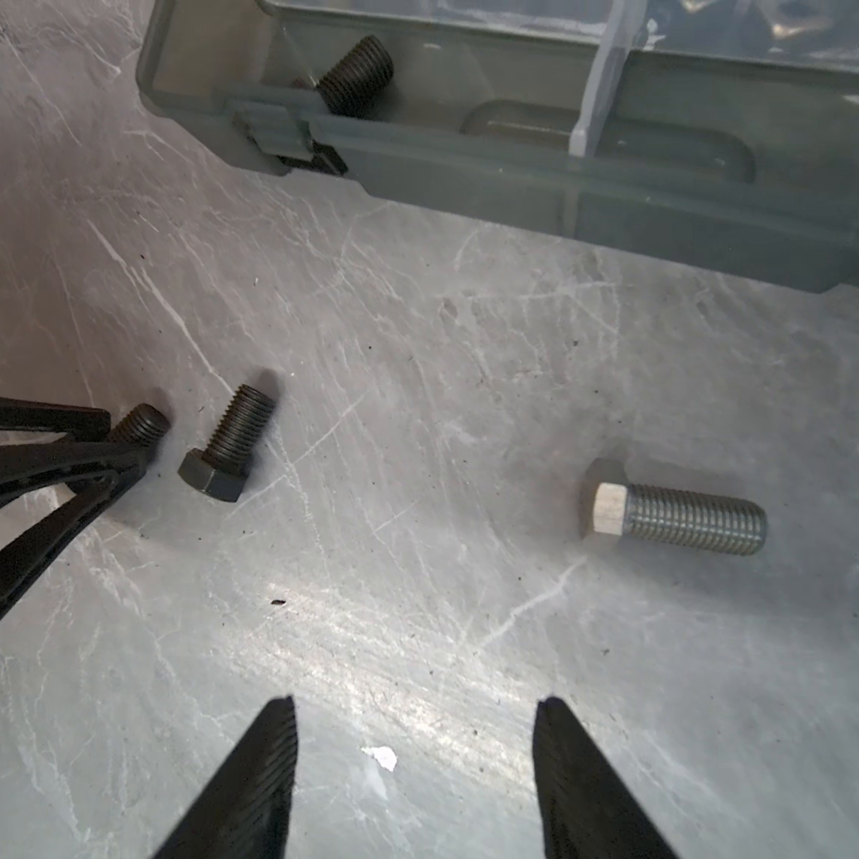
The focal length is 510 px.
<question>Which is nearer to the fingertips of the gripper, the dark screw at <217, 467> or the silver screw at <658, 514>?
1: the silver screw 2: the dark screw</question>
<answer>1</answer>
